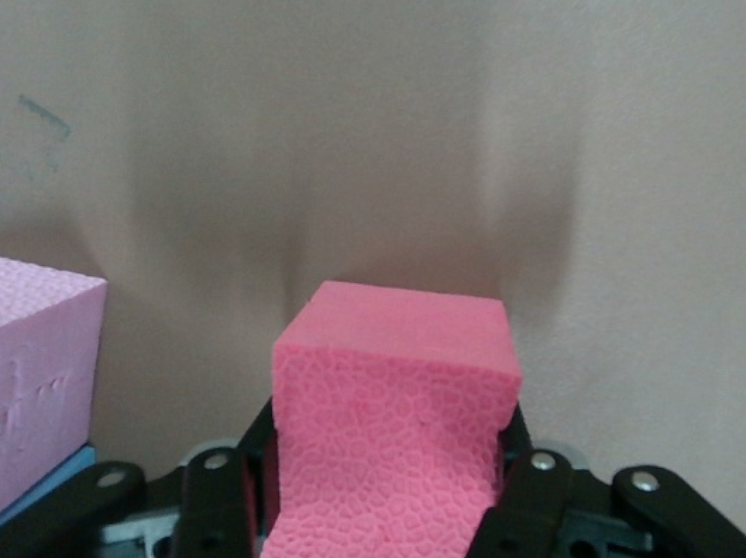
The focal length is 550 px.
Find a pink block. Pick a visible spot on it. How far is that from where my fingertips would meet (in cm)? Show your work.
Where the fingertips would meet: pixel (394, 432), depth: about 16.4 cm
Pink block: pixel (398, 382), depth: about 12.9 cm
Ahead = object depth - fingertip depth = 12.9 - 16.4 = -3.5 cm
Right of the fingertips: about 0.3 cm
Down from the fingertips: about -2.5 cm
Distance = sqrt(ahead^2 + right^2 + down^2) = sqrt((-3.5)^2 + 0.3^2 + (-2.5)^2) = 4.3 cm
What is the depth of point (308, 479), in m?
0.13
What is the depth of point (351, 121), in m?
0.17
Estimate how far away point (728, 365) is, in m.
0.18
